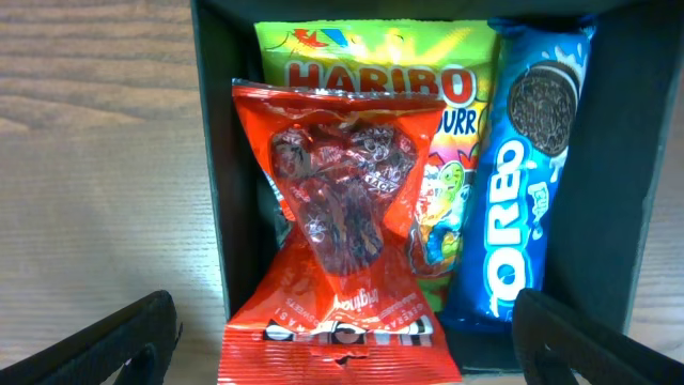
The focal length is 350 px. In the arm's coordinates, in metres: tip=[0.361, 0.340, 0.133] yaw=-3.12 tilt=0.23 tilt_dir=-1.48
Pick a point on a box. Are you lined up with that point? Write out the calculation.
Box: at (604, 199)
Where the gripper would land: (341, 233)
Gap right in the image ≈ 0.130 m
Gap up in the image ≈ 0.015 m
Image right, in the arm's axes = (cos(yaw), sin(yaw)) = (cos(-3.12), sin(-3.12)) = (-1.000, -0.022)
Image up, in the arm's axes = (-sin(yaw), cos(yaw)) = (0.022, -1.000)
Move = gap right · image right + gap up · image up = 0.130 · (-1.000, -0.022) + 0.015 · (0.022, -1.000) = (-0.130, -0.018) m
New position = tip + move = (0.361, 0.340) + (-0.130, -0.018) = (0.231, 0.322) m
Distance to move = √((-0.130)² + (-0.018)²) = 0.131 m
Lined up (within 0.02 m)? 0.131 ≥ 0.02, so no
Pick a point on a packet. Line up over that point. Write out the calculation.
Packet: at (353, 55)
Where the gripper would land: (341, 233)
Gap right in the image ≈ 0.005 m
Gap up in the image ≈ 0.089 m
Image right, in the arm's axes = (cos(yaw), sin(yaw)) = (cos(-3.12), sin(-3.12)) = (-1.000, -0.022)
Image up, in the arm's axes = (-sin(yaw), cos(yaw)) = (0.022, -1.000)
Move = gap right · image right + gap up · image up = 0.005 · (-1.000, -0.022) + 0.089 · (0.022, -1.000) = (-0.003, -0.089) m
New position = tip + move = (0.361, 0.340) + (-0.003, -0.089) = (0.358, 0.251) m
Distance to move = √((-0.003)² + (-0.089)²) = 0.089 m
Already lined up (within 0.02 m)? 0.089 ≥ 0.02, so no
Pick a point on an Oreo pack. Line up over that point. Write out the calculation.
Oreo pack: at (545, 57)
Where the gripper would land: (341, 233)
Gap right in the image ≈ 0.101 m
Gap up in the image ≈ 0.085 m
Image right, in the arm's axes = (cos(yaw), sin(yaw)) = (cos(-3.12), sin(-3.12)) = (-1.000, -0.022)
Image up, in the arm's axes = (-sin(yaw), cos(yaw)) = (0.022, -1.000)
Move = gap right · image right + gap up · image up = 0.101 · (-1.000, -0.022) + 0.085 · (0.022, -1.000) = (-0.099, -0.087) m
New position = tip + move = (0.361, 0.340) + (-0.099, -0.087) = (0.262, 0.253) m
Distance to move = √((-0.099)² + (-0.087)²) = 0.132 m
Already lined up (within 0.02 m)? 0.132 ≥ 0.02, so no
